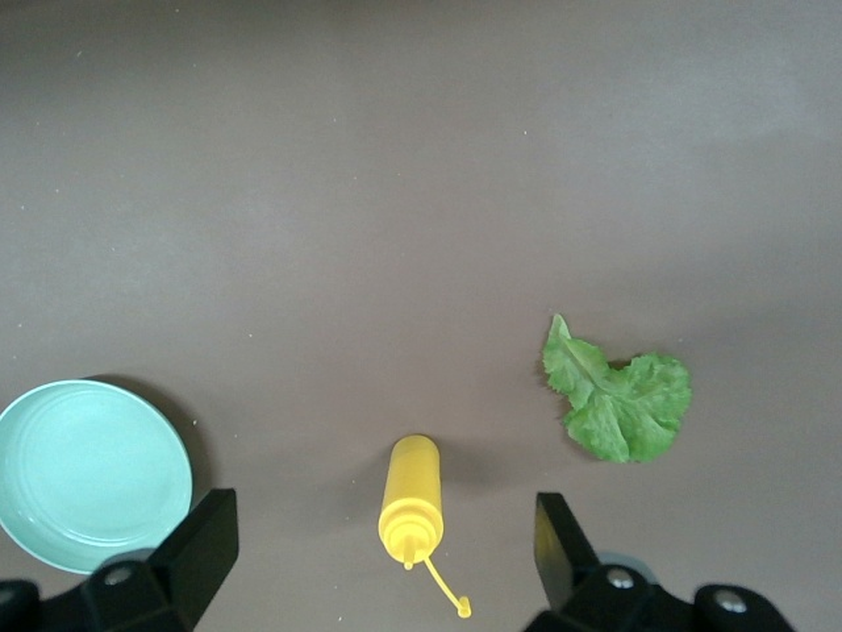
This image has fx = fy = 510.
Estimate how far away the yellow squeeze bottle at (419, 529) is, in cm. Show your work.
True size ≈ 4.6 cm
Edges: (380, 538), (442, 525)
Apparent size = √((442 − 380)² + (538 − 525)²) = 63 px
Distance = focal length × true size ÷ apparent size = 510 × 4.6 ÷ 63 = 37.2 cm
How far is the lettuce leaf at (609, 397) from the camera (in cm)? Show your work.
True size ≈ 14.1 cm
Edges: (547, 374), (679, 423)
Apparent size = √((679 − 547)² + (423 − 374)²) = 141 px
Distance = focal length × true size ÷ apparent size = 510 × 14.1 ÷ 141 = 51.0 cm
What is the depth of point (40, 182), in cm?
47.0
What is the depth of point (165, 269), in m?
0.481
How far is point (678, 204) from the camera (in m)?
0.469
